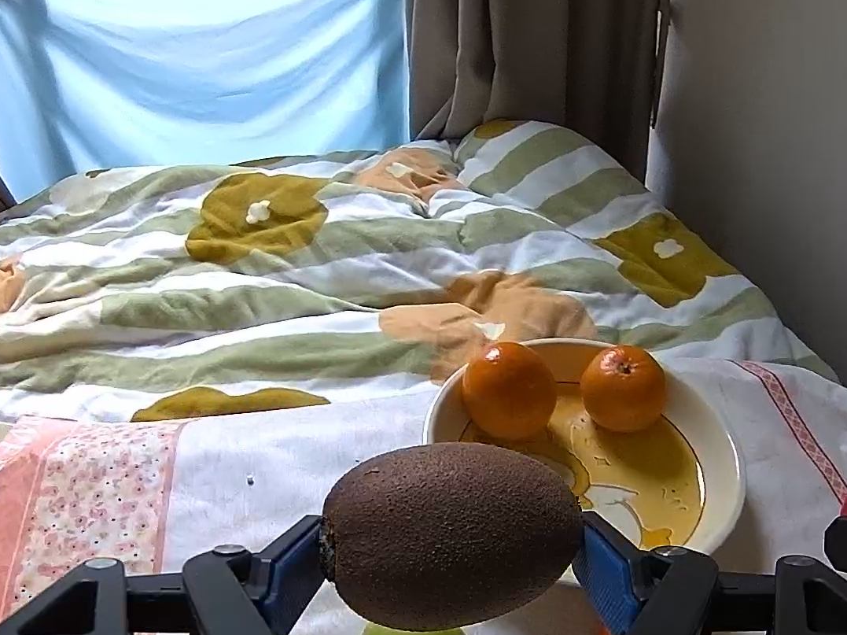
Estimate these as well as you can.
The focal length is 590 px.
Edge to edge, the kiwi at column 436, row 537 spans 4 cm.
Judging from the image, the kiwi at column 436, row 537 is about 6 cm long.
The distance from the camera to the kiwi at column 436, row 537 is 12 cm.
